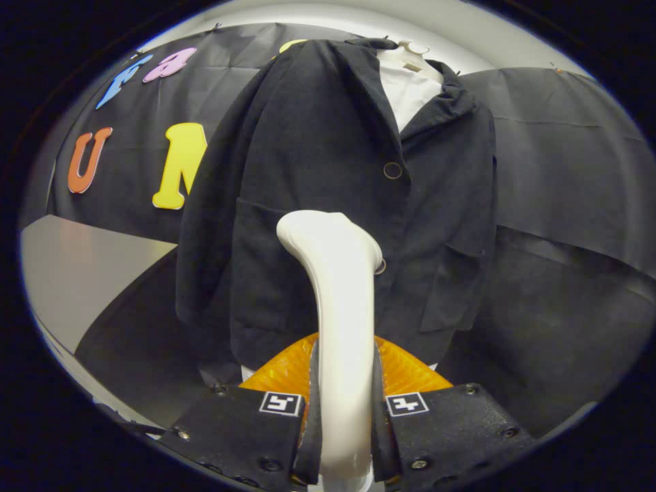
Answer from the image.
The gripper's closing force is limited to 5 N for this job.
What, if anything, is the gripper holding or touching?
The gripper is holding a smooth white object with a curved top end.
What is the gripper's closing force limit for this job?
The closing force limit is 5 N.
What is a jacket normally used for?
Wearing over other clothes
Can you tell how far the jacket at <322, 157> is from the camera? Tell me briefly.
Around 23.4 cm.
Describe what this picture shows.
A gripper holds a curved white object in front of a hanging dark jacket, with colorful letters on a black cloth backdrop behind it.
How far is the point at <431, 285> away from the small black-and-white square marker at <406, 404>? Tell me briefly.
I'd say 24.5 cm.
